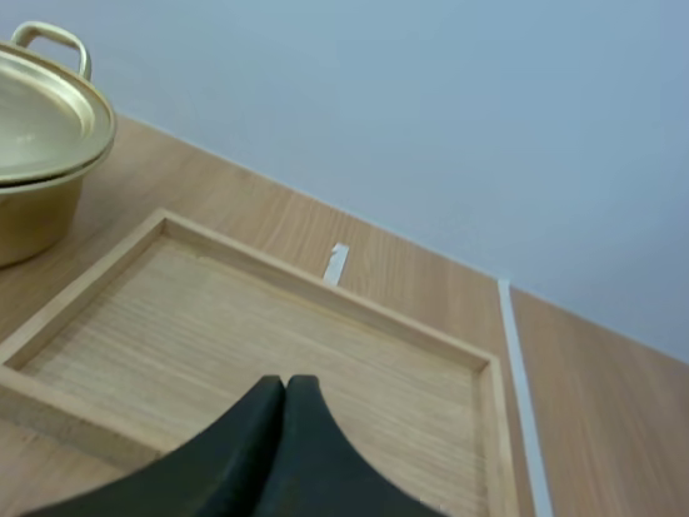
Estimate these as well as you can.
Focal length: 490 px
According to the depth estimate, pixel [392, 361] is 32.4 centimetres from the camera.
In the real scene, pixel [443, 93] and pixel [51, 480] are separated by 36.9 centimetres, point to point.
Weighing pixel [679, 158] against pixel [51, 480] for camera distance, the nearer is pixel [51, 480].
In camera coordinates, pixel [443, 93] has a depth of 40.3 centimetres.
